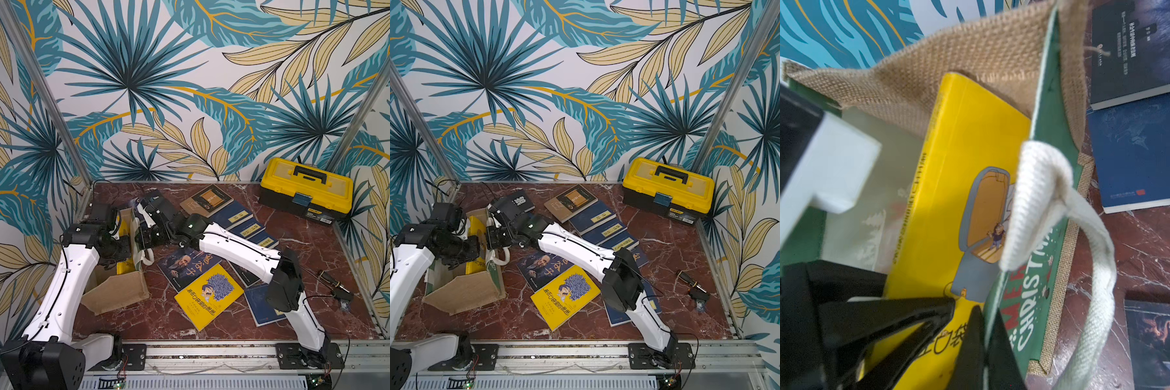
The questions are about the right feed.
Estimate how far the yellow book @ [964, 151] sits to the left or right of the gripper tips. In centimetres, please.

left by 1.1

